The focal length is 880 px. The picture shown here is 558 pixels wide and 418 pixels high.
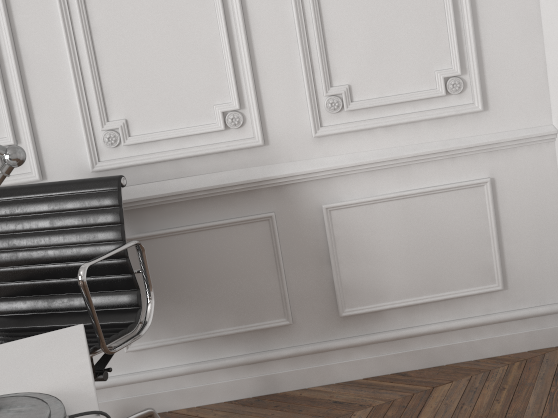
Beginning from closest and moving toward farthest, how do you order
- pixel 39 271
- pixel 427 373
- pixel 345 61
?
pixel 39 271 < pixel 345 61 < pixel 427 373

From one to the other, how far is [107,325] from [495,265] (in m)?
1.35

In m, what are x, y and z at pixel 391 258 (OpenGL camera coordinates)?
(0.39, -0.17, -3.10)

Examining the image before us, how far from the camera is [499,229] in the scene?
3.08 meters

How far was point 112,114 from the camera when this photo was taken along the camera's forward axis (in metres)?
2.99

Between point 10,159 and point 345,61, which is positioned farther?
point 345,61

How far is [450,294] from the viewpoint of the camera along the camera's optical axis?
10.3 ft

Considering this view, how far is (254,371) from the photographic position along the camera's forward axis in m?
3.19

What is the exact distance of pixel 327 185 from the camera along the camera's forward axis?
3045mm

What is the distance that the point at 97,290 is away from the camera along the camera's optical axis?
8.93 ft

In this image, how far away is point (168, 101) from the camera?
298 cm

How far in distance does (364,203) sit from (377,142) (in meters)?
0.22

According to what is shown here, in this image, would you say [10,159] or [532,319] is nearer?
[10,159]

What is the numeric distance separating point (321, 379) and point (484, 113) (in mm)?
1100

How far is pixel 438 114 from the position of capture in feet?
9.75

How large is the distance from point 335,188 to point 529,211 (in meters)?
0.69

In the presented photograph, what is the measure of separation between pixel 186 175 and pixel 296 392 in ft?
2.82

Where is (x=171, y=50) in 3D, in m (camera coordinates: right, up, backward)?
(-0.36, 0.53, -2.94)

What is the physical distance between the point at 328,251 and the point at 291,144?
0.40 metres

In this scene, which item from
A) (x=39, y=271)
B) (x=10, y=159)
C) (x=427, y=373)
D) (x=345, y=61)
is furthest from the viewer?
(x=427, y=373)

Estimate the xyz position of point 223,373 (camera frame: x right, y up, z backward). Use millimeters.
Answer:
(-192, -576, -3193)

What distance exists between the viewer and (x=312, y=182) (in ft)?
9.98
